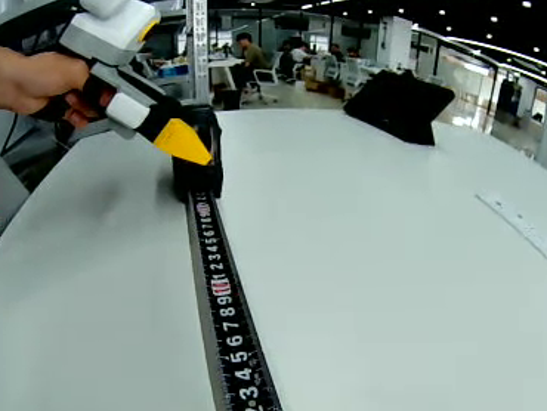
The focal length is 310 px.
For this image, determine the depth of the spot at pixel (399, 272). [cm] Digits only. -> 20.0
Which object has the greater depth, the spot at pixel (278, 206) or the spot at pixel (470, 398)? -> spot at pixel (278, 206)
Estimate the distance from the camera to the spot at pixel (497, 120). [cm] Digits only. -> 445.0
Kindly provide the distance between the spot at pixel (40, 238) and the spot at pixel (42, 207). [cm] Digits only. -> 9.3
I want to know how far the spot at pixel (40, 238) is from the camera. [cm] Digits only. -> 24.9
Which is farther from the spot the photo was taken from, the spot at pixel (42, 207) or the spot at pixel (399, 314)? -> spot at pixel (42, 207)
